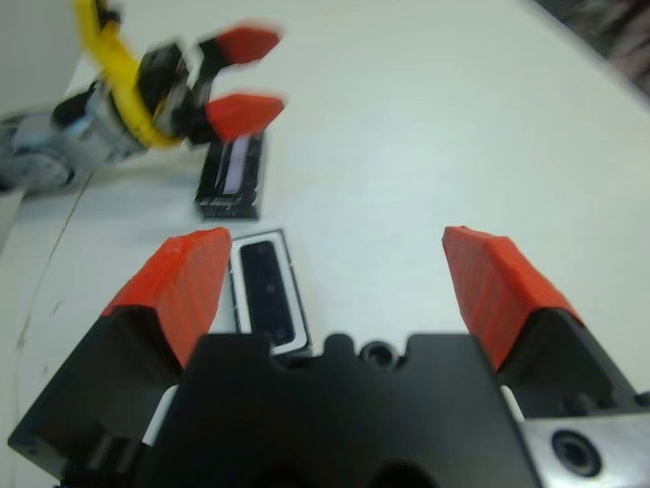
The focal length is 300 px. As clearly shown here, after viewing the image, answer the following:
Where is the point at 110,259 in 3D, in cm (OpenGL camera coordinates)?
(-19.3, 0.3, -25.9)

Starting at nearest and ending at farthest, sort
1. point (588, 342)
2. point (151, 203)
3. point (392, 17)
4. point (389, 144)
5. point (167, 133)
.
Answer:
point (588, 342), point (167, 133), point (151, 203), point (389, 144), point (392, 17)

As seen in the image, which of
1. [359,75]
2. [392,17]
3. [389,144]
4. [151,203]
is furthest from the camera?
[392,17]

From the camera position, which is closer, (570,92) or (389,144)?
(389,144)

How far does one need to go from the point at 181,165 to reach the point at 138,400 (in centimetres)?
30.9

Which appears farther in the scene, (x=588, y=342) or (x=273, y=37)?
(x=273, y=37)

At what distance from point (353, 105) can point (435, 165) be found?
14.3 centimetres

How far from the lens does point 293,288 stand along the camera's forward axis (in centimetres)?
23.5

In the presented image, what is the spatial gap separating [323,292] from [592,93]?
56.5 centimetres

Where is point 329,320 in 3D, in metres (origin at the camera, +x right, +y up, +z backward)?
(-0.004, -0.046, -0.244)

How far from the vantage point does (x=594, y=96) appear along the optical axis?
472 millimetres

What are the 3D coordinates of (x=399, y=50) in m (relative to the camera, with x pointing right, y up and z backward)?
(0.107, 0.352, -0.498)

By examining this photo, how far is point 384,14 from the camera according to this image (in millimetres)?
573

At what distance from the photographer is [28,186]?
0.897 feet

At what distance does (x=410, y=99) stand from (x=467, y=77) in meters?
0.12

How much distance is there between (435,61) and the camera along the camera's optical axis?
48.5 cm

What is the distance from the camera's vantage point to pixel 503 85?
18.17 inches

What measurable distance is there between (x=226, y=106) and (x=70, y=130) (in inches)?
5.03

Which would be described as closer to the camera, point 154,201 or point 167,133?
point 167,133

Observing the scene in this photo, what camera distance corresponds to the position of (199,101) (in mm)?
263

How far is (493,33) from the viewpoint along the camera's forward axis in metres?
0.56

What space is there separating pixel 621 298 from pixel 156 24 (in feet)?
2.41

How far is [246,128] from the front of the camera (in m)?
0.25
